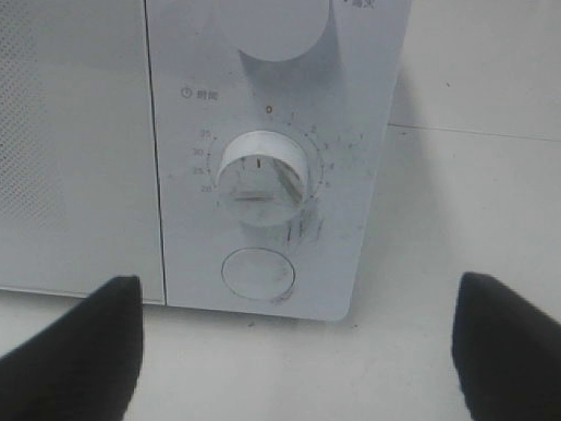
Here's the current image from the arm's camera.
Prompt: Tell me how far into the scene the surface at (223,202) sits, measured from the camera. Reply in plain English.
Response: The surface at (223,202) appears at a camera distance of 22.0 cm.

Prompt: Let me know the depth of the surface at (434,202). Reply in plain English.
Response: The camera sees the surface at (434,202) at a depth of 40.6 cm.

Prompt: What's the distance from my viewpoint to the surface at (113,13)? Reply in plain English.
Response: The surface at (113,13) lies at roughly 19.4 cm from the camera.

Prompt: What depth would a depth sensor at the camera report for the surface at (443,384)? Reply in plain English.
Response: From the viewpoint of this photo, the surface at (443,384) is 28.2 cm away.

Prompt: Depth to the surface at (241,19), please. Reply in plain English.
Response: The depth at the surface at (241,19) is 17.4 cm.

Prompt: Checking: how far is the surface at (223,202) from the surface at (443,384)? Reply in plain English.
Response: Measured in 3D, the distance from the surface at (223,202) to the surface at (443,384) is 15.3 cm.

